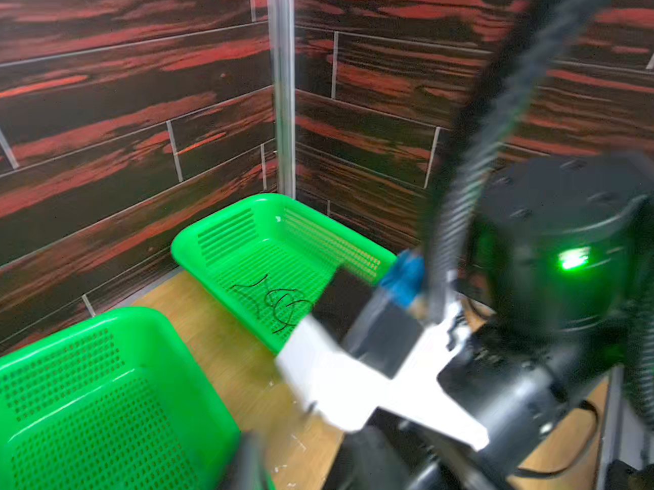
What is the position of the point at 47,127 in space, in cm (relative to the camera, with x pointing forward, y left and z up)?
(42.3, 37.0, 14.5)

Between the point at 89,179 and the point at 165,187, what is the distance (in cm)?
13.1

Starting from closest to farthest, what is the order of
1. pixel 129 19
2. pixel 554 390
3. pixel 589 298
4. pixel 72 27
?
pixel 589 298 → pixel 554 390 → pixel 72 27 → pixel 129 19

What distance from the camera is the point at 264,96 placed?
2.360 feet

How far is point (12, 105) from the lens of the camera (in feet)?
1.267

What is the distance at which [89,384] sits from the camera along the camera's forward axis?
0.442m

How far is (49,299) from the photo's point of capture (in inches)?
19.73

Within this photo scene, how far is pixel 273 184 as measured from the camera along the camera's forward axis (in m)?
0.858

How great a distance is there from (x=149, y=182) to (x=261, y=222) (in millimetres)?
229

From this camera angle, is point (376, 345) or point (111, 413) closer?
point (376, 345)

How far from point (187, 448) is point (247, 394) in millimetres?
100

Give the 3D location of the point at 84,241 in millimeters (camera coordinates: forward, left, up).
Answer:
(516, 391, 5)

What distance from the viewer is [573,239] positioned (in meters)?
0.140

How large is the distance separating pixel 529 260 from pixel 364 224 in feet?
2.083

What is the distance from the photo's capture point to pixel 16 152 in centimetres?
40.5

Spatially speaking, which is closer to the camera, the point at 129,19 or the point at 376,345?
the point at 376,345

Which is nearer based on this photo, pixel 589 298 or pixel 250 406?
pixel 589 298

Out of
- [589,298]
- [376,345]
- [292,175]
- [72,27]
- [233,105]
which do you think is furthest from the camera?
[292,175]

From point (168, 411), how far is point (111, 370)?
0.346 feet

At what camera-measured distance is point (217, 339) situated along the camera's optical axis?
546 millimetres

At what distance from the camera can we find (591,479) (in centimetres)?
43.3

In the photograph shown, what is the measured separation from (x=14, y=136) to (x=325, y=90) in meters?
0.507

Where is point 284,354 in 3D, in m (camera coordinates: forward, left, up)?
(0.133, 0.017, -0.041)
